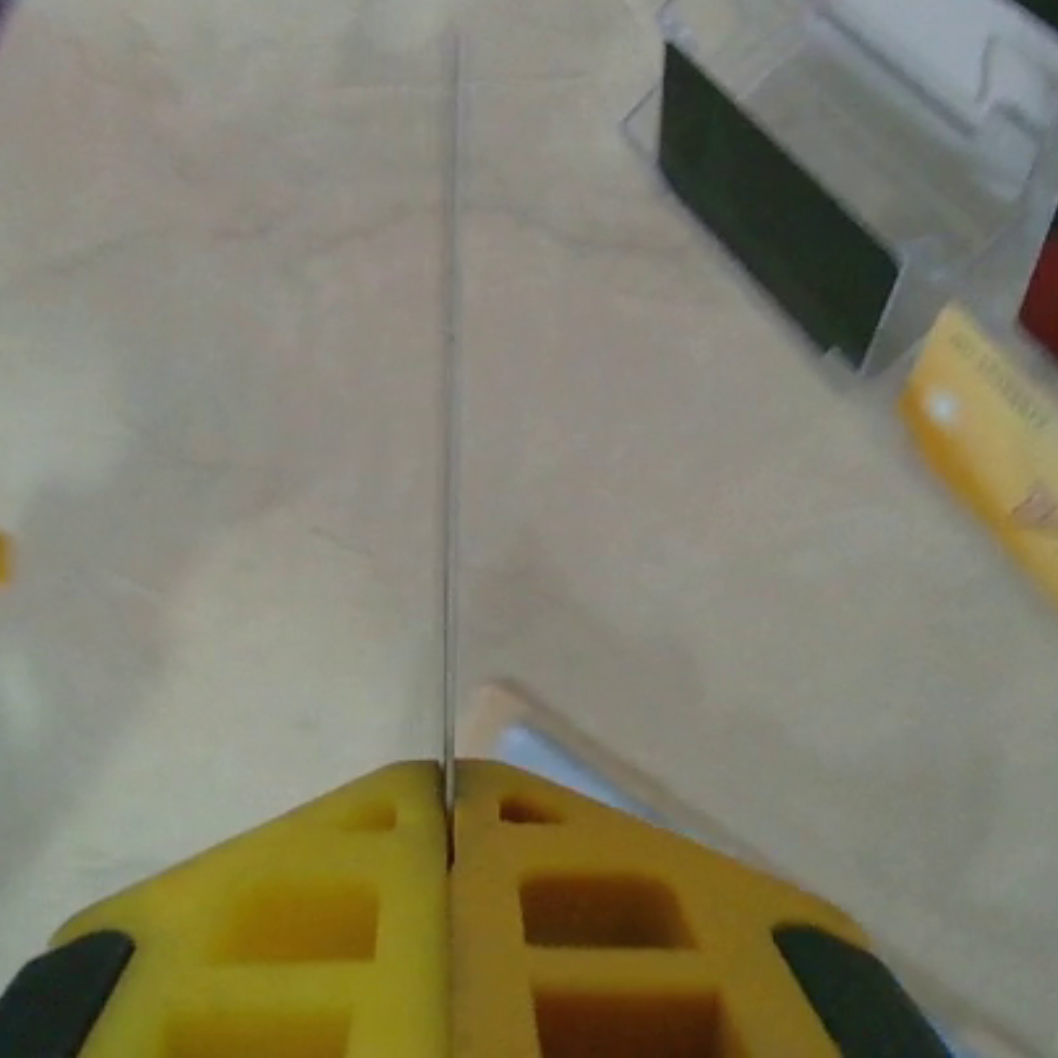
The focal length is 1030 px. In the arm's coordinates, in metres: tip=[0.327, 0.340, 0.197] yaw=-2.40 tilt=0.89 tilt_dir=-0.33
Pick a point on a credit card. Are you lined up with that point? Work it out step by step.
Credit card: at (448, 403)
Where the gripper would land if lowered vertically: (842, 768)
Gap right in the image ~ -0.105 m
Gap up in the image ~ 0.110 m
Image right, in the arm's axes = (cos(yaw), sin(yaw)) = (cos(-2.40), sin(-2.40)) = (-0.737, -0.675)
Image up, in the arm's axes = (-sin(yaw), cos(yaw)) = (0.675, -0.737)
Move = gap right * image right + gap up * image up = -0.105 * (-0.737, -0.675) + 0.110 * (0.675, -0.737) = (0.152, -0.010) m
Target = tip + move = (0.327, 0.340) + (0.152, -0.010) = (0.479, 0.330) m
Length of the move = sqrt(0.152**2 + (-0.010)**2) = 0.152 m
Lined up (within 0.02 m)? 0.152 >= 0.02, so no
